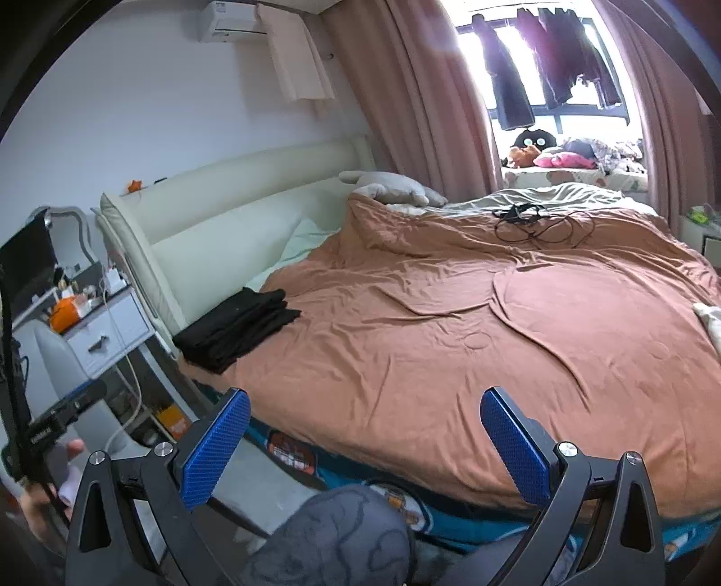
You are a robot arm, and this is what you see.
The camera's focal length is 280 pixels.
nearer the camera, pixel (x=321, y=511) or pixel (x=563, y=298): Pixel (x=321, y=511).
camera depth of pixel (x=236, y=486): 28 in.
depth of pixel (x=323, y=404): 16 in.
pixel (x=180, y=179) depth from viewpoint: 36 in.
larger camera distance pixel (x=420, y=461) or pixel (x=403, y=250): Pixel (x=403, y=250).
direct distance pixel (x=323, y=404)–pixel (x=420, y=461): 7 in.
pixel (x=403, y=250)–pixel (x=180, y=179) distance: 40 in.
